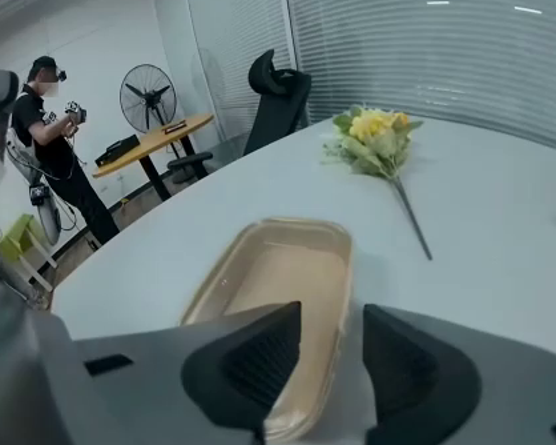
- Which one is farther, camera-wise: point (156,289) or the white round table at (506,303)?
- point (156,289)
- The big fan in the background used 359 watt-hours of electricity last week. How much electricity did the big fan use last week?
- 359 watt-hours
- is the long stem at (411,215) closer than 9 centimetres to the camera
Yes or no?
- no
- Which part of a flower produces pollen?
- Pollen is produced by the anther, which is part of the stamen.
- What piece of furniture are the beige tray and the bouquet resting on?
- Table
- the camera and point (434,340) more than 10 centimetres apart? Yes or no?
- no
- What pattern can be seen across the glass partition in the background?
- It has a pattern of thin horizontal stripes, like closed blinds.
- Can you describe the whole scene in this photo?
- A black two-fingered gripper reaches over a white table holding an empty beige tray and a bouquet of yellow flowers. Behind it are a black office chair, a wooden-topped table and a large fan. On the left, a person in dark clothes and a cap stands holding a device.
